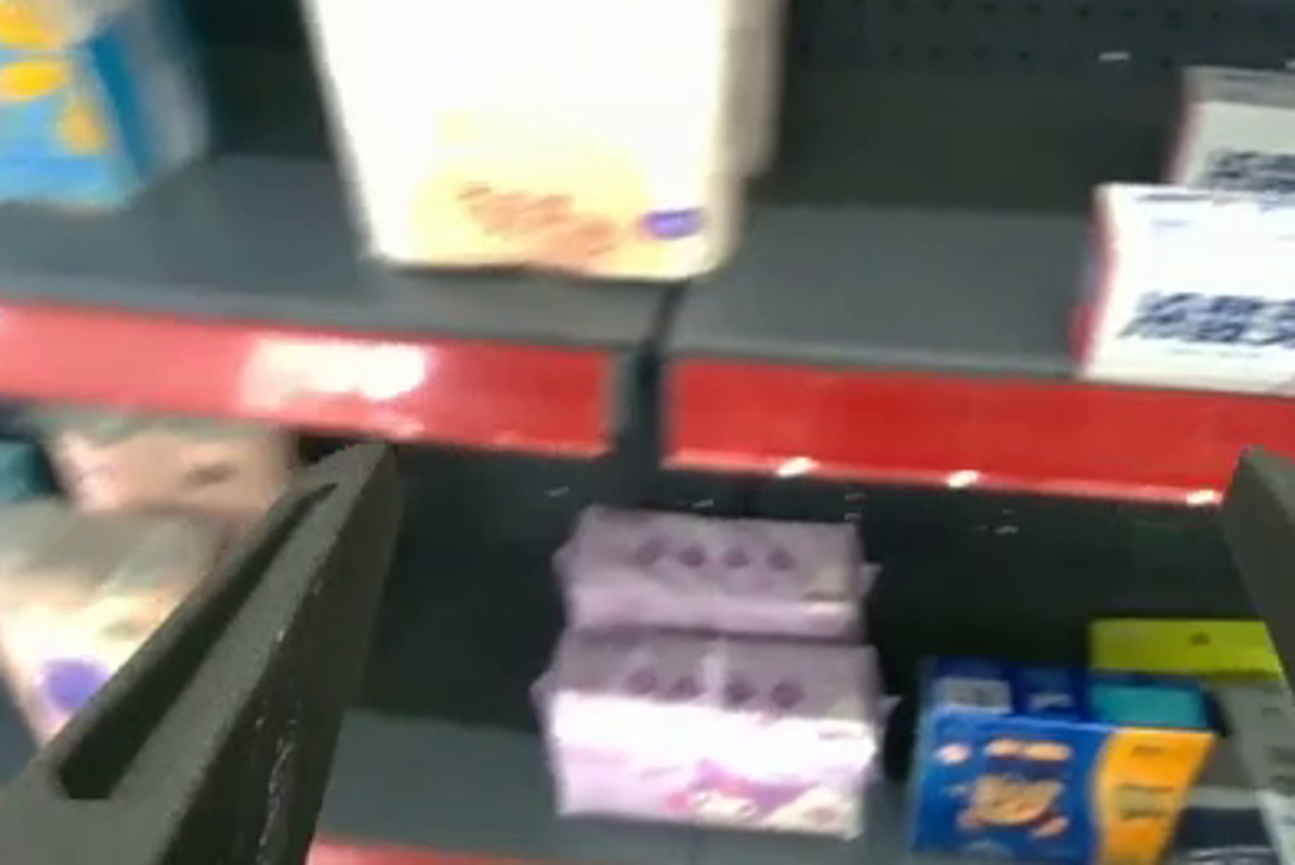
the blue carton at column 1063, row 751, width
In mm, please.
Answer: approximately 164 millimeters
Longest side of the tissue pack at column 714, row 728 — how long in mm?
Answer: approximately 201 millimeters
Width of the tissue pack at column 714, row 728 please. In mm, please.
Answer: approximately 116 millimeters
